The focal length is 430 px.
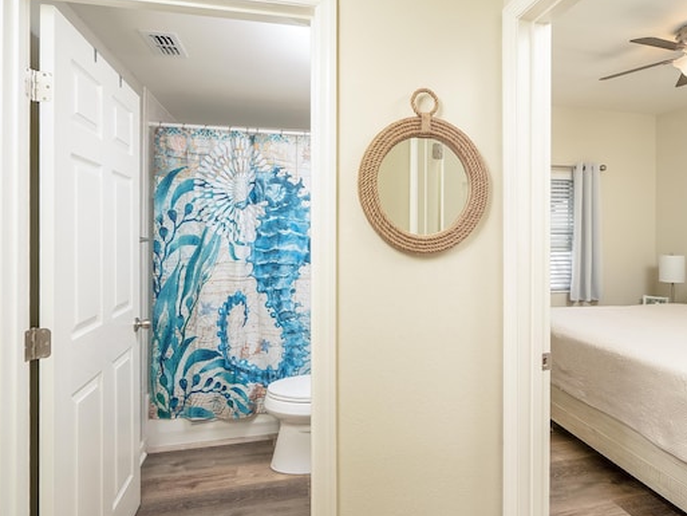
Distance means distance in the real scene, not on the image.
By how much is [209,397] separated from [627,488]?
8.15 feet

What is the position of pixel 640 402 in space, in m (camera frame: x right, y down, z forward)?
(1.53, 0.74, 2.13)

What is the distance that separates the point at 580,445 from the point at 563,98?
2.92m

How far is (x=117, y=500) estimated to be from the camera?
1.90m

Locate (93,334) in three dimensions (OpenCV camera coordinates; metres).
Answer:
(-0.91, 0.28, 1.64)

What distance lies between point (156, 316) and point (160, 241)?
0.46 m

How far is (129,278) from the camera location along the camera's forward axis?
1.98 m

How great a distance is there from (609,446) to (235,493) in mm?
2088

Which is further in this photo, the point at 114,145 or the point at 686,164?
the point at 686,164

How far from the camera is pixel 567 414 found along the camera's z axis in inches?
109

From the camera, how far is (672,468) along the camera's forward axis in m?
1.97

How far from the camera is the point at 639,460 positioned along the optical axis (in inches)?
85.1

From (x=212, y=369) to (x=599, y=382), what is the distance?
7.75 feet

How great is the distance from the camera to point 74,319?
1517 mm

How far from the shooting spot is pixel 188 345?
2803 millimetres

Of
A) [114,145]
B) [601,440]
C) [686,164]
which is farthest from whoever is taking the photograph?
[686,164]

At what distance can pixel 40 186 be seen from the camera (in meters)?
1.38

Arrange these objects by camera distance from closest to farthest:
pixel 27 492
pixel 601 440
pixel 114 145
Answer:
pixel 27 492 < pixel 114 145 < pixel 601 440

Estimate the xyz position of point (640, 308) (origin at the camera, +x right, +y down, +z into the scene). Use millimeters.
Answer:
(2486, 426, 3436)

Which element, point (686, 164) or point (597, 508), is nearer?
point (597, 508)

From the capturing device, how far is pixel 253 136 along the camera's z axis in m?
2.84

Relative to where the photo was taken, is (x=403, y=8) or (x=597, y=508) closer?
(x=403, y=8)

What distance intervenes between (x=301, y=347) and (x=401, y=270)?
1651 millimetres
